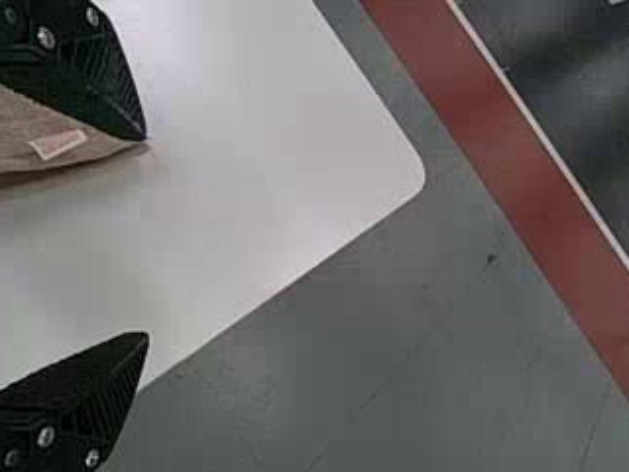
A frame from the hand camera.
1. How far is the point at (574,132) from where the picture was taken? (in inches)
Roughly 113.7 inches.
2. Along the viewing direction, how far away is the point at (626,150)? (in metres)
Maybe 3.295 metres.
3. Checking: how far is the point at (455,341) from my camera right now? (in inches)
The depth is 60.5 inches.
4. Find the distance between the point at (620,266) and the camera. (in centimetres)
Looks like 247.7 centimetres.
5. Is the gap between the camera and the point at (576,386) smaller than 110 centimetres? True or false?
False.
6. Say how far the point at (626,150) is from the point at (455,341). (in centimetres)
Close to 279.7 centimetres.
